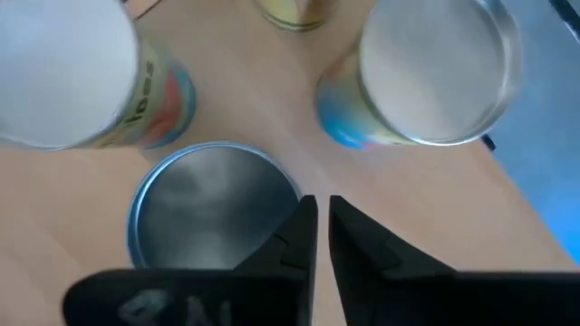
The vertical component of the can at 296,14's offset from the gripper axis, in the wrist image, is 7.8 cm up.
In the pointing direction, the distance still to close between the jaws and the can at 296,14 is 11.3 cm.
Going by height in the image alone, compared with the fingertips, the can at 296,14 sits higher.
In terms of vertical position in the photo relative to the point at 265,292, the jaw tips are further up.
